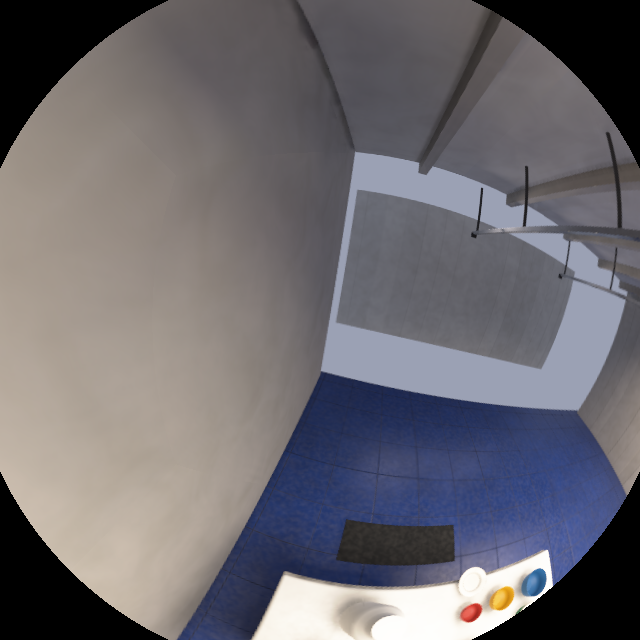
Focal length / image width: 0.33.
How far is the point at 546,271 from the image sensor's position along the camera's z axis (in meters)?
3.194

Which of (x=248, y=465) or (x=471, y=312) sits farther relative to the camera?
(x=471, y=312)

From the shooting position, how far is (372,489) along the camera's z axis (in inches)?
59.32

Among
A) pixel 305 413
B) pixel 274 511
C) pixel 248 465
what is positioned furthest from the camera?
pixel 305 413

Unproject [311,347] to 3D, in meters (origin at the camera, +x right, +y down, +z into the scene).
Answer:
(-0.083, 0.268, 2.067)

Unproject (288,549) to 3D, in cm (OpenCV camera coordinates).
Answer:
(-23.5, 171.1, 91.2)

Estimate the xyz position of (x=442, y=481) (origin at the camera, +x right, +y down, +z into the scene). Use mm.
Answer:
(1282, 1690, 1518)

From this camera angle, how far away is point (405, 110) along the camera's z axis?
0.920m

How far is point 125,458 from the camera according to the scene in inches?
10.40

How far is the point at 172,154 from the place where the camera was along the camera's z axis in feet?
0.861

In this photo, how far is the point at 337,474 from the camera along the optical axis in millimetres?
1657

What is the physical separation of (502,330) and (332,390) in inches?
186.94

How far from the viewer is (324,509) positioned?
1298 mm

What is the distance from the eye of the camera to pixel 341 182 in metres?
1.715

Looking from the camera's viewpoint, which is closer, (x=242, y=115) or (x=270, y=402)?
(x=242, y=115)

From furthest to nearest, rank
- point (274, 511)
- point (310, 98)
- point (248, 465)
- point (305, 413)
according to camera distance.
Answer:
point (305, 413), point (274, 511), point (248, 465), point (310, 98)

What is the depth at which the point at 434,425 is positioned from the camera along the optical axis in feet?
7.599

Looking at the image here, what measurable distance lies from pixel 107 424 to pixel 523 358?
7.410 m

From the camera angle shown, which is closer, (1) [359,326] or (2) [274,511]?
(2) [274,511]

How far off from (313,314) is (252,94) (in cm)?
161.5

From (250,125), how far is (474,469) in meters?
3.281

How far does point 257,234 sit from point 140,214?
1.505 feet

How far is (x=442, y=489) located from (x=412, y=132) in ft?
11.052
